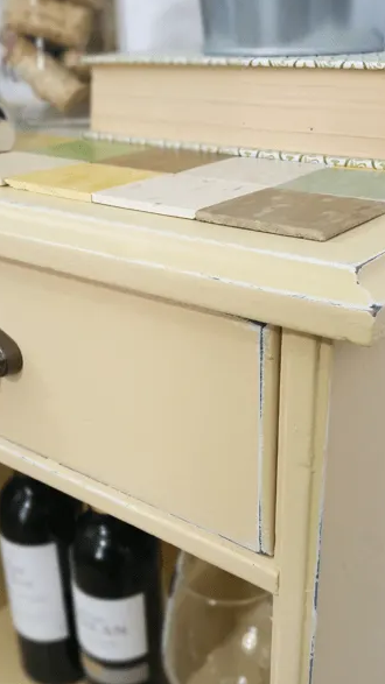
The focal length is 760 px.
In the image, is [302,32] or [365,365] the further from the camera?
[302,32]

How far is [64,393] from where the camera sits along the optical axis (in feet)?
1.27

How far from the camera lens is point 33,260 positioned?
35 centimetres

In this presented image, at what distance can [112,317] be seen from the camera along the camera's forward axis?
35 centimetres

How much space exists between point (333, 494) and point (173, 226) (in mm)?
134

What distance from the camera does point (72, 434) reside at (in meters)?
0.40

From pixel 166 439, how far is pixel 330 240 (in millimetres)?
120

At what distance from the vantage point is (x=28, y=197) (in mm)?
386

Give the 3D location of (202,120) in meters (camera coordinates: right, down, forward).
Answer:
(0.01, -0.14, 0.49)

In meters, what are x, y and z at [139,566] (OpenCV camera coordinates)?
(-0.04, 0.16, 0.56)

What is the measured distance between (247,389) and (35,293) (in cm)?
13

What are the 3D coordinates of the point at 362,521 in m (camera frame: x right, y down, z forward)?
(0.08, 0.08, 0.35)

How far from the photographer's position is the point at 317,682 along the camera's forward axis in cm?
36

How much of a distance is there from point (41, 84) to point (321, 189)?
301 mm

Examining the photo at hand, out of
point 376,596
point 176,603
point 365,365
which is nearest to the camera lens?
point 365,365

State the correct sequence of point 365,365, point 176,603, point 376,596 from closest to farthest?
point 365,365
point 376,596
point 176,603

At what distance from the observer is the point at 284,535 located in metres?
0.33

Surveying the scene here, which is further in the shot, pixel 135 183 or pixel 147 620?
pixel 147 620

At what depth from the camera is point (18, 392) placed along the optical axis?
1.35 ft

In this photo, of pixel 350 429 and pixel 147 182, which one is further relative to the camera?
pixel 147 182

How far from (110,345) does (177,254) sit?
7 cm

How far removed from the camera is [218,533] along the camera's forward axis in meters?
0.36

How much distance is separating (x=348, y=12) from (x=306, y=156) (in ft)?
0.31
